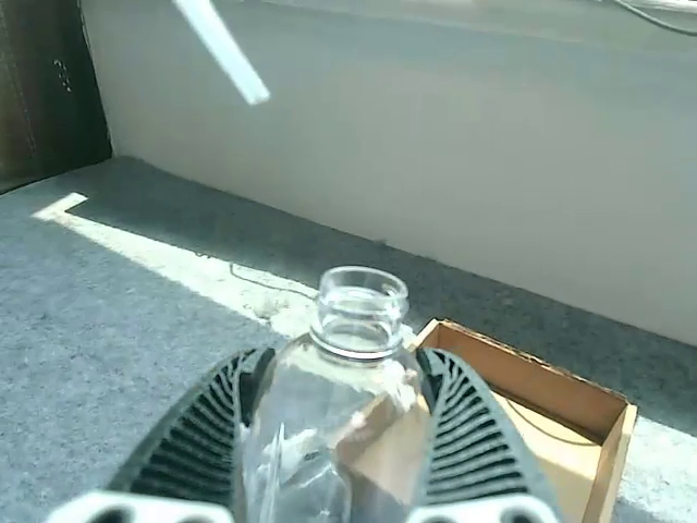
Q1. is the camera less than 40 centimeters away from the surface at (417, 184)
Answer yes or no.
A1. no

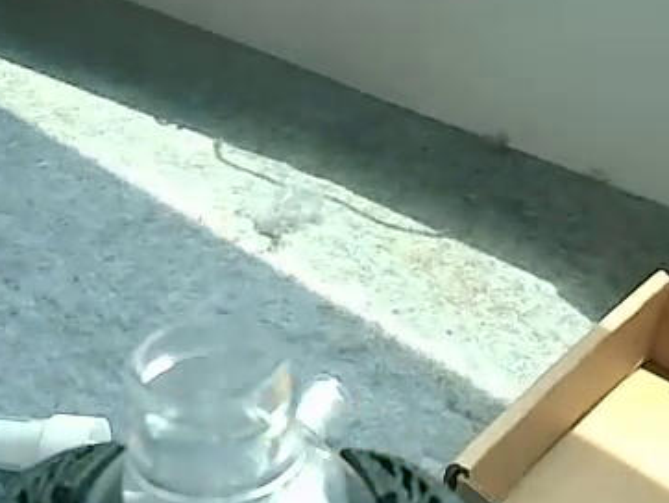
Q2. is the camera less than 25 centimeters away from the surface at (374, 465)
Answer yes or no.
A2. yes

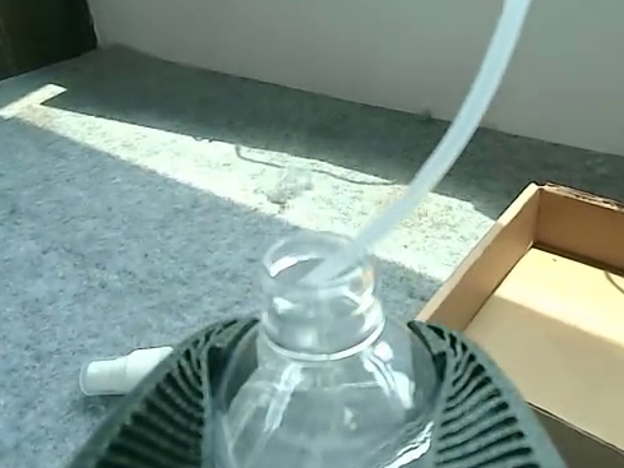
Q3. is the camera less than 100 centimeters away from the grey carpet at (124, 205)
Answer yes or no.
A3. yes

